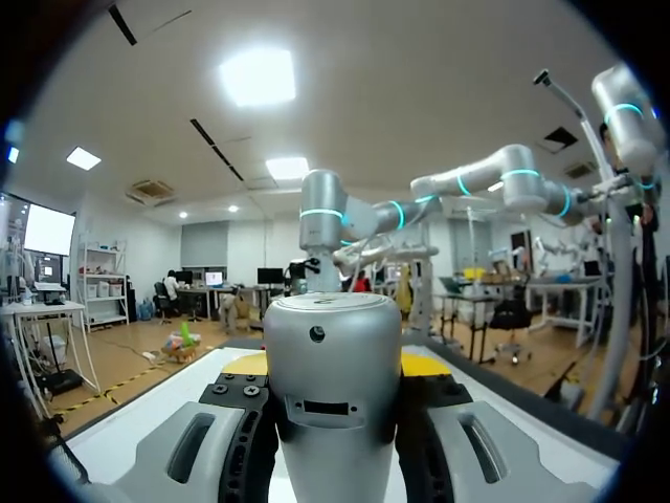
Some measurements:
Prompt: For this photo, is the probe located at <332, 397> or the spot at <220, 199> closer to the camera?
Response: The probe located at <332, 397>.

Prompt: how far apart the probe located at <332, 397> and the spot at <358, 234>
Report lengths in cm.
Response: Approx. 51.7 cm.

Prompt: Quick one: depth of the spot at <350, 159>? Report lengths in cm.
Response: Approx. 303.5 cm.

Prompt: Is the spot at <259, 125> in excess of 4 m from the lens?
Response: No.

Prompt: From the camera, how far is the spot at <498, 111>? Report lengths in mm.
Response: Approx. 1564 mm.

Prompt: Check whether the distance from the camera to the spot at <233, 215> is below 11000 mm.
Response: Yes.

